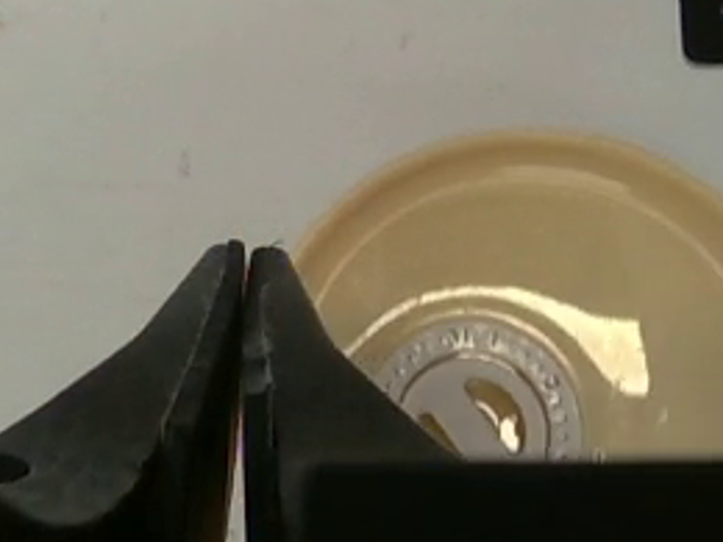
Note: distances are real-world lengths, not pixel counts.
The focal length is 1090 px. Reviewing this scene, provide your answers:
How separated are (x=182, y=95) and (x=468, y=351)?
11.3 centimetres

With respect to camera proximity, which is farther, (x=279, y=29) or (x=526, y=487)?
(x=279, y=29)

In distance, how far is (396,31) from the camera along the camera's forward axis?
0.316 m

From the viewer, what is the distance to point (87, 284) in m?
0.311

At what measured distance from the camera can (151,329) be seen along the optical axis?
112 millimetres

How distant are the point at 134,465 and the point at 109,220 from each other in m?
0.246

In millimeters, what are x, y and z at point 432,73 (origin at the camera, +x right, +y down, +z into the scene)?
(20, -57, 312)

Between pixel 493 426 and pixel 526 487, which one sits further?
pixel 493 426

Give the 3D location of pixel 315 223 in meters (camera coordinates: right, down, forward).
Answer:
(-0.013, -0.013, 0.303)

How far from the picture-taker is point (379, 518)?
0.111ft

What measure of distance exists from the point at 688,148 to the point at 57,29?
19.0 cm

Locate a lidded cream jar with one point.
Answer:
[568,304]

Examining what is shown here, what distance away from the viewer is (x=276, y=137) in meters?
0.314

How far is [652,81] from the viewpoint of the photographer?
0.306m

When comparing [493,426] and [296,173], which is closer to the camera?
[493,426]

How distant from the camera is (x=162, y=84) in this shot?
320 mm

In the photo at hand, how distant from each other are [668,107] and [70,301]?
177 millimetres

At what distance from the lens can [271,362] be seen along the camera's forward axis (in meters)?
0.100
